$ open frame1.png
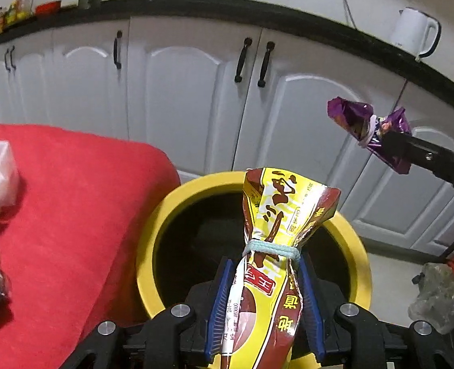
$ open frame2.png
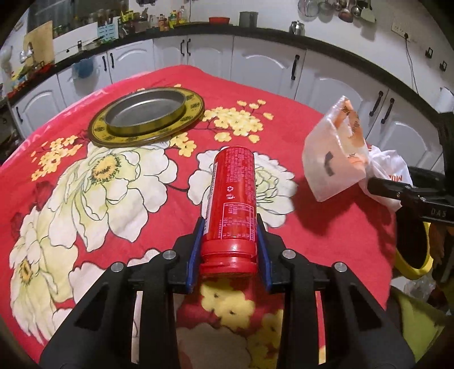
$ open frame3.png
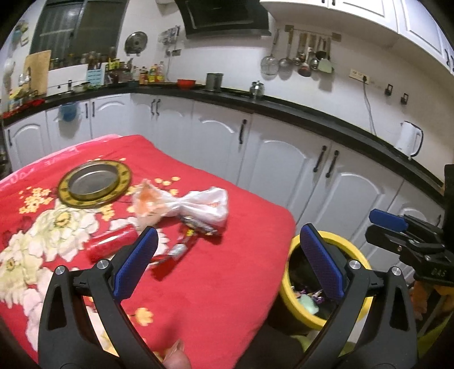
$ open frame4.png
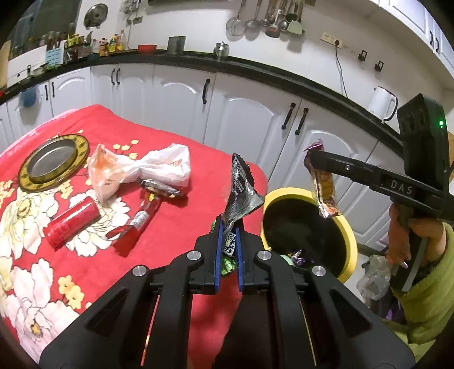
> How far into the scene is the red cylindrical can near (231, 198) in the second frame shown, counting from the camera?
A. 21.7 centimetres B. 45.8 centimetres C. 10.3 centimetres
C.
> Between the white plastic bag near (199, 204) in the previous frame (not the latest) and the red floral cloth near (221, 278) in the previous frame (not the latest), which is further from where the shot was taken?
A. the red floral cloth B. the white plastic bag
B.
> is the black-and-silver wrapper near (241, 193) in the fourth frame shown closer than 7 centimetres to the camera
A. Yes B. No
B.
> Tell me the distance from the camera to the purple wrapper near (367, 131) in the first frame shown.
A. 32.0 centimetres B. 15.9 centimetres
B.
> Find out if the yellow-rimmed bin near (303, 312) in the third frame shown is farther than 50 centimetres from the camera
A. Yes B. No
B.
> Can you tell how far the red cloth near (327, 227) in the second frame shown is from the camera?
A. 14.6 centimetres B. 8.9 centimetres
A.
